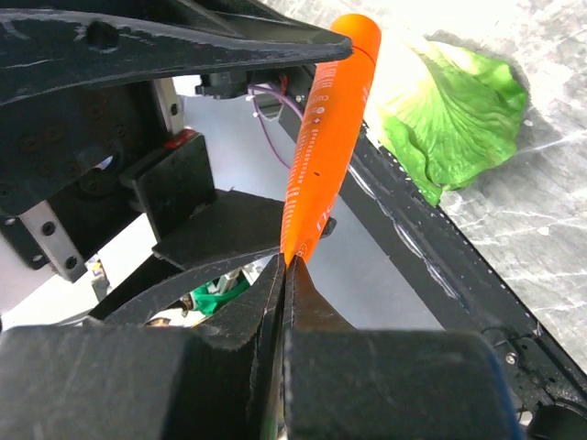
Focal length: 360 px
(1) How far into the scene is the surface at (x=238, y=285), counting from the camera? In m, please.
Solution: It's roughly 1.069 m from the lens.
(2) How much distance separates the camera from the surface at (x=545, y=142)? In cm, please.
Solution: Estimated at 32.9 cm.
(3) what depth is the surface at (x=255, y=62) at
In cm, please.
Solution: Roughly 11.9 cm from the viewpoint.
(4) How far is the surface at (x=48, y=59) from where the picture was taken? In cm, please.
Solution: The camera is 9.7 cm from the surface at (x=48, y=59).
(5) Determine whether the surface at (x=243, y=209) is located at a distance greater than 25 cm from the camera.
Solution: No.
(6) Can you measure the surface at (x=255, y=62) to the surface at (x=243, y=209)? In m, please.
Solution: approx 0.094 m
